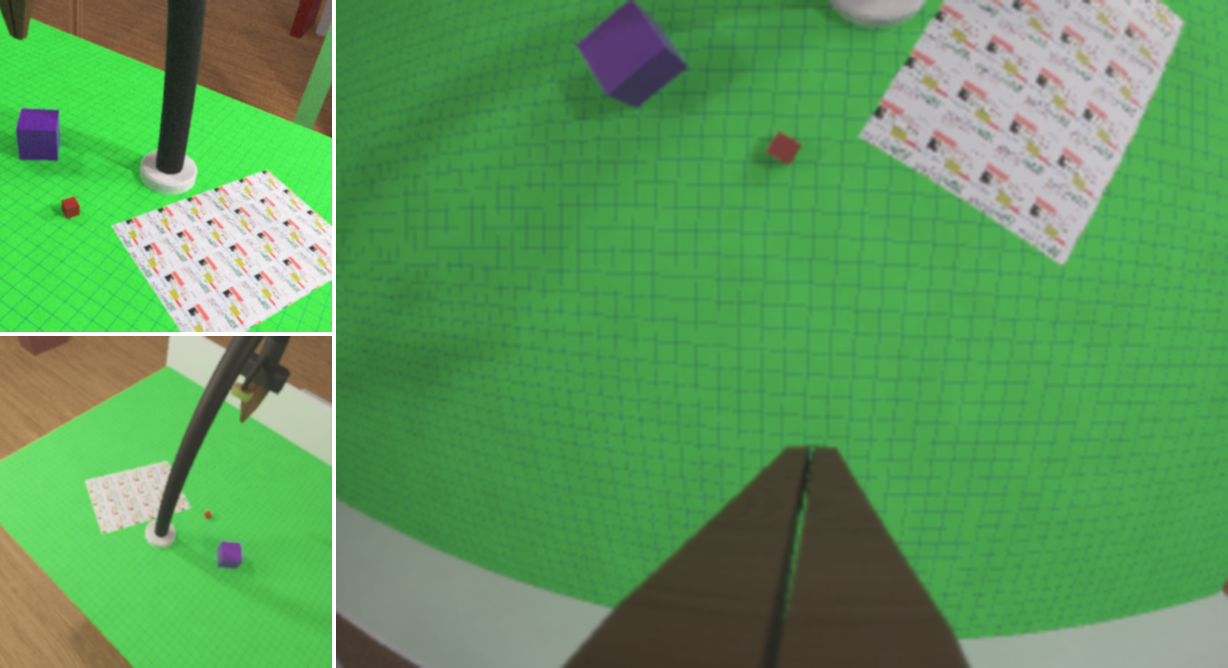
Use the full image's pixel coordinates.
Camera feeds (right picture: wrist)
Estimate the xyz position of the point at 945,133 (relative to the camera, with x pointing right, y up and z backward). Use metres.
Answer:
(0.131, 0.165, -0.364)

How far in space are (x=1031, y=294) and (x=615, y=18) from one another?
1.375 feet

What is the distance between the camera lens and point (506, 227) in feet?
1.436

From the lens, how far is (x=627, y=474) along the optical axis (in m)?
0.485

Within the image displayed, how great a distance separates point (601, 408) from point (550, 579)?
0.296 meters

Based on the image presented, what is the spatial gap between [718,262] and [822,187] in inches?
4.24

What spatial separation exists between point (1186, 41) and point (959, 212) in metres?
0.313

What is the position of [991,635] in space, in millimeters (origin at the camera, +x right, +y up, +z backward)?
(241, -377, -488)

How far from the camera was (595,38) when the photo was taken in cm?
32.6

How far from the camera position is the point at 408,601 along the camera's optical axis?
0.472m

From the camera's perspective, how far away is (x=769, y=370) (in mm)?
435

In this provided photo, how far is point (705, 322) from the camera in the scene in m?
0.432

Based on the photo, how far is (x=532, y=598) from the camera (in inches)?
21.28

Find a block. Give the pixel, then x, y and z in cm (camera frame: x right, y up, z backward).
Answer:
(633, 56), at (-12.2, 20.9, -32.6)

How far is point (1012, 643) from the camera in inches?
18.64
